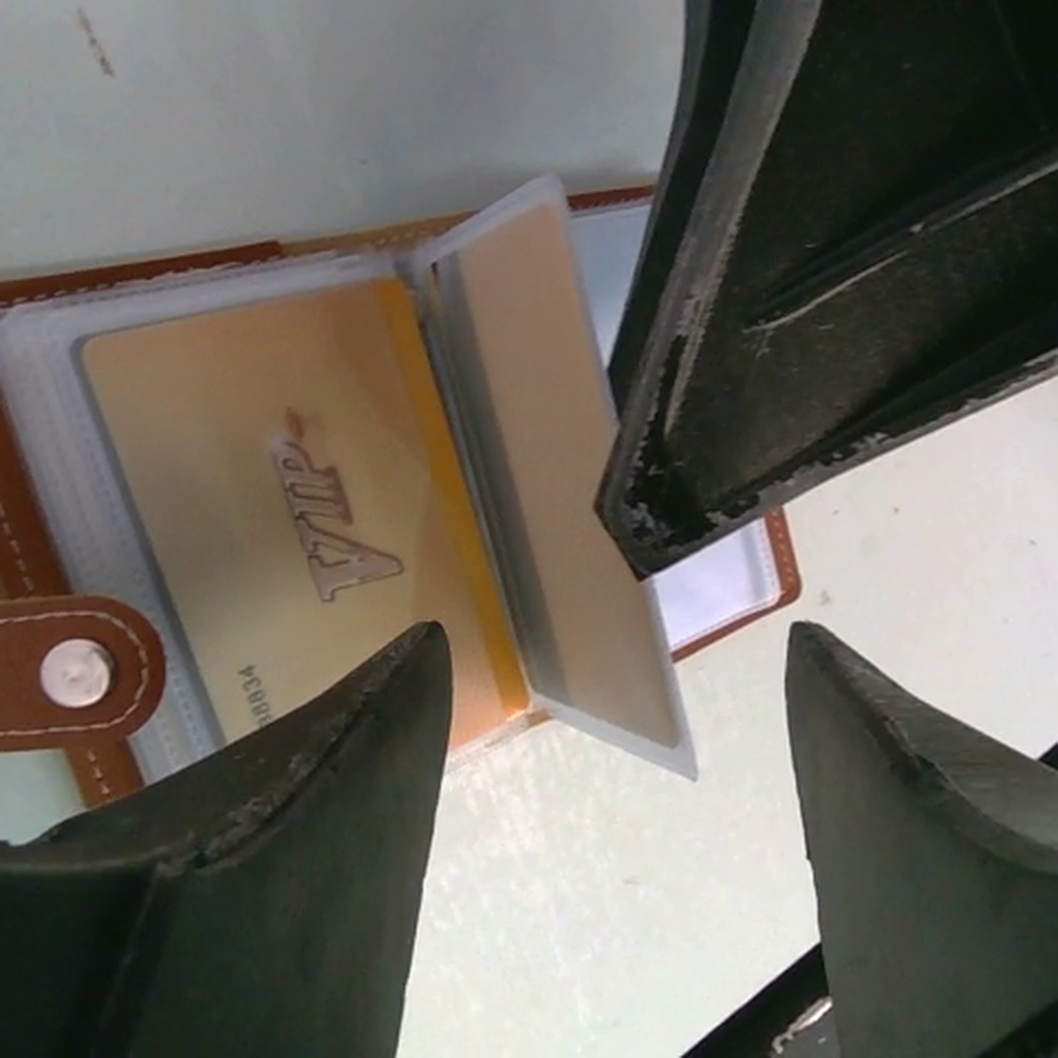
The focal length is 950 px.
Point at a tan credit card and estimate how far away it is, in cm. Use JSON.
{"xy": [274, 417], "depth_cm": 15.6}
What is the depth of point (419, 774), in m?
0.119
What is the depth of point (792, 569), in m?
0.239
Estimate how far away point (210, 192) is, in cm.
16.3
